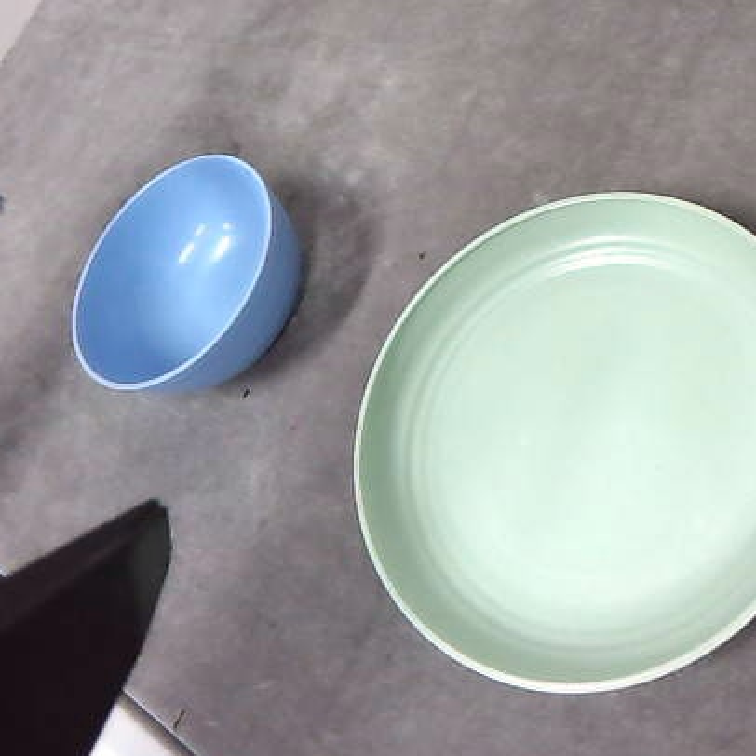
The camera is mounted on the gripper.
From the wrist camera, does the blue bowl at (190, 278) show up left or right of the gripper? left
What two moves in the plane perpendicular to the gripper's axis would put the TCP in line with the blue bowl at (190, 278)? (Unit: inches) left: 6.7 inches and down: 3.3 inches
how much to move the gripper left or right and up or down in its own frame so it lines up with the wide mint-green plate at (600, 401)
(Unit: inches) right: 2.0 inches and down: 3.3 inches
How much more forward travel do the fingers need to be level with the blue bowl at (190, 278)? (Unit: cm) 37.1 centimetres
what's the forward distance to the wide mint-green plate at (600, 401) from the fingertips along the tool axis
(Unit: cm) 21.0 centimetres
